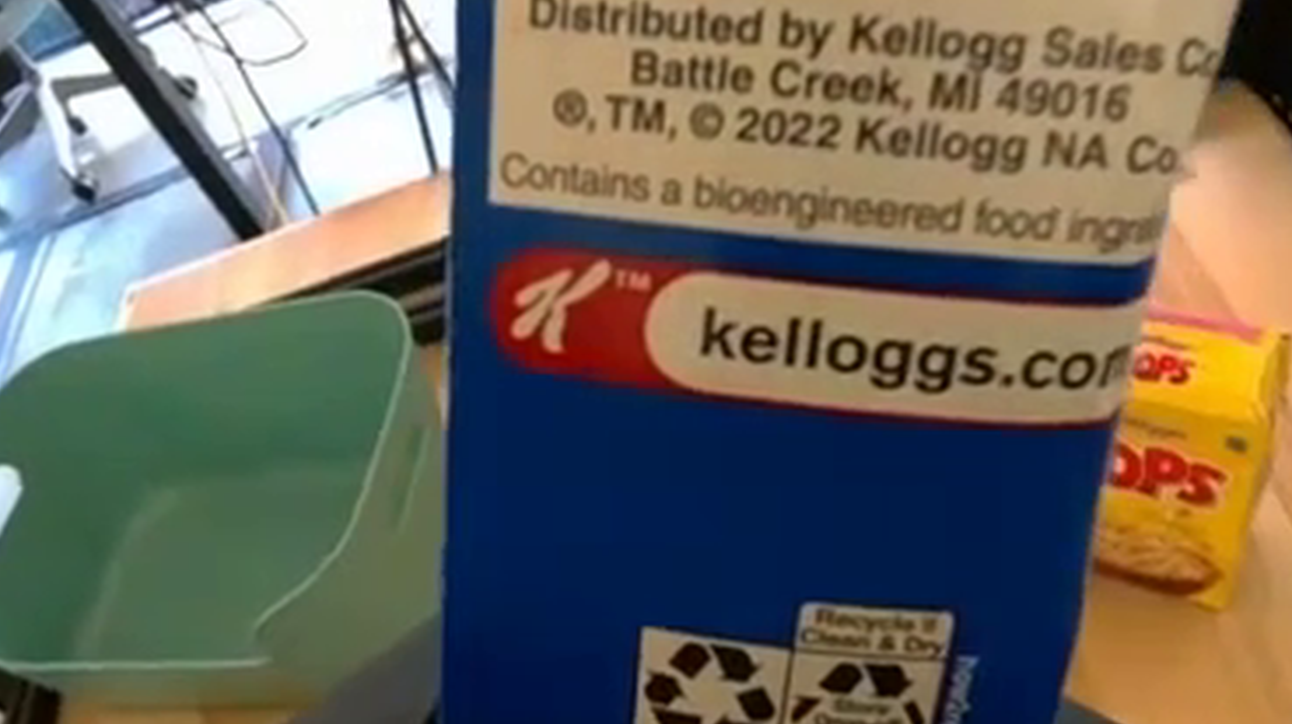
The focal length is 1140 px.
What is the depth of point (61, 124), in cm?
299.9
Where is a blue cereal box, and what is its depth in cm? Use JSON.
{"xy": [845, 29], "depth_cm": 5.5}
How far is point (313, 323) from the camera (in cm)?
58.3
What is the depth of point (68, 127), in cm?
300.5
